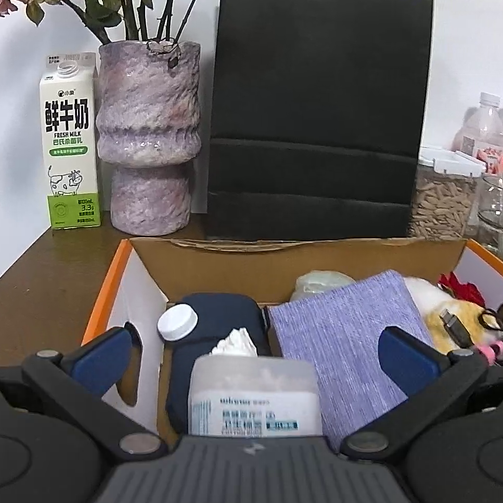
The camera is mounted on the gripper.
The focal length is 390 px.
If this scene were split into depth-ordered layers for compositing, would the layer for the white cap at [177, 322] sit above the layer for the tissue pack at [254, 399]?
Answer:
no
Scanning the photo from its right edge to its left, does the centre come before or after the milk carton at [70, 146]?
Answer:
before
Going to the white cap at [177, 322] after the tissue pack at [254, 399], would the gripper head right or left?
Answer:
left
Which piece, left or right, would the tissue pack at [254, 399] land in if the picture were sliced top to bottom at a point between the white cap at [177, 322] and the tissue pack at [254, 399]?
Answer:
right
